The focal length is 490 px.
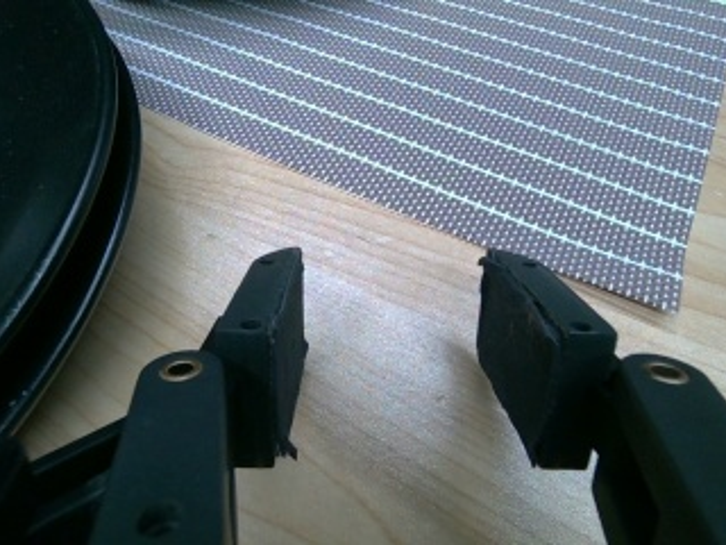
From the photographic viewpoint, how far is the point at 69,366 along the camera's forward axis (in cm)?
11.0

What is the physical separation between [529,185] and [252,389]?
0.337 ft

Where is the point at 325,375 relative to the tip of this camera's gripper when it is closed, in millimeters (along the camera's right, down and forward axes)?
(-15, 17, -2)

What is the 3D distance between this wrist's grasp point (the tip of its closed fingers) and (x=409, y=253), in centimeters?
2.0

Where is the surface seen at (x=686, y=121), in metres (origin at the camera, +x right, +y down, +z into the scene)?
(0.101, -0.047, 0.155)

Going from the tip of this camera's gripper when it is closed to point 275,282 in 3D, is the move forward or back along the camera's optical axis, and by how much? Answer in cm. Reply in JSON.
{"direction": "back", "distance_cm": 2.9}

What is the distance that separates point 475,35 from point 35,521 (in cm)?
18.5

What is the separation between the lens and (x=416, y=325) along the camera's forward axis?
11.7cm

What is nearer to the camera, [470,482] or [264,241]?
[470,482]

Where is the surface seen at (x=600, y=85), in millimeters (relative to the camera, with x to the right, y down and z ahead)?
(79, -62, 164)

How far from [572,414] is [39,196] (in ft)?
0.362

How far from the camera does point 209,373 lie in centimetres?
6.5

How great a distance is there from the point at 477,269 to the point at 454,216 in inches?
0.67

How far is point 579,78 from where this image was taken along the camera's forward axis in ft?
0.543

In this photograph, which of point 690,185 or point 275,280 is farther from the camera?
point 690,185

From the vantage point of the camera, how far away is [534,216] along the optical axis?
5.29 inches

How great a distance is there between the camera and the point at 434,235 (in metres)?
0.131

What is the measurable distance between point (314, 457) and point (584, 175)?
10.7cm

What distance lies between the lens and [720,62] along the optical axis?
0.171m

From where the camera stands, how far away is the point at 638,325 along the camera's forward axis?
0.385ft

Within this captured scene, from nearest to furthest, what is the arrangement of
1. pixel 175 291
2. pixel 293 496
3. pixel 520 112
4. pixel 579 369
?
pixel 579 369 → pixel 293 496 → pixel 175 291 → pixel 520 112

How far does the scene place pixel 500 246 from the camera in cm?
12.9

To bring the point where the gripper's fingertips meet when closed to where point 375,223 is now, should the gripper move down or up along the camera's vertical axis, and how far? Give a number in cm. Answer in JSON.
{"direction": "up", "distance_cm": 2.0}

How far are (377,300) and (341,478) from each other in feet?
0.136

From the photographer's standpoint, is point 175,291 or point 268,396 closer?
point 268,396

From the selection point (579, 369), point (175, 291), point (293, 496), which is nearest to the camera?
point (579, 369)

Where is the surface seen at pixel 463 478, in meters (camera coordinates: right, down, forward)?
(0.020, 0.041, 0.099)
